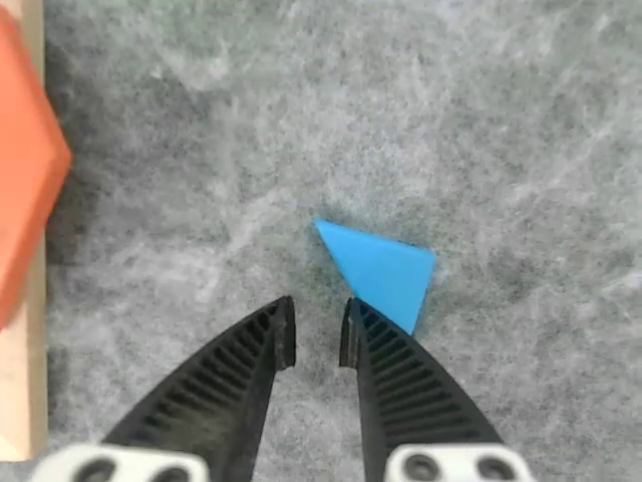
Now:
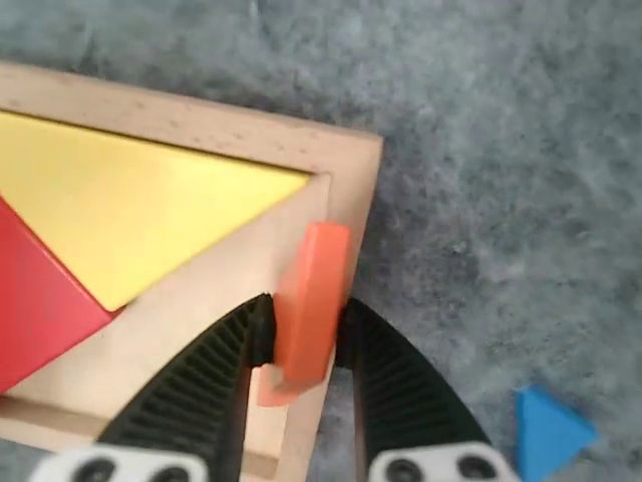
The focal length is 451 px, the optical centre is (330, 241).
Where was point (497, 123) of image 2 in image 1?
out of view
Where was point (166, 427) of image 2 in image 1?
on the gripper
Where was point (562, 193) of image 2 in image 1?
out of view
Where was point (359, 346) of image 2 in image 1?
on the gripper
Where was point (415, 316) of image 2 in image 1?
[153, 177]
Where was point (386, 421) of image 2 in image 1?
on the gripper
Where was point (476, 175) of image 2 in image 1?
out of view
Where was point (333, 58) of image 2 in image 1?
out of view
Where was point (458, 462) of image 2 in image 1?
on the gripper
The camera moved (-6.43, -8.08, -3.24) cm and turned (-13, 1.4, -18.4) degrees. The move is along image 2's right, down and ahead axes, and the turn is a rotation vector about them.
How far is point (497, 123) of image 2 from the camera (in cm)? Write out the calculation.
Match in image 1: out of view, so can't triangulate
Depth: about 11.9 cm
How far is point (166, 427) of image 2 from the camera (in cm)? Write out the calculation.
Match in image 1: it moves with the camera, so can't triangulate
Depth: about 8.1 cm
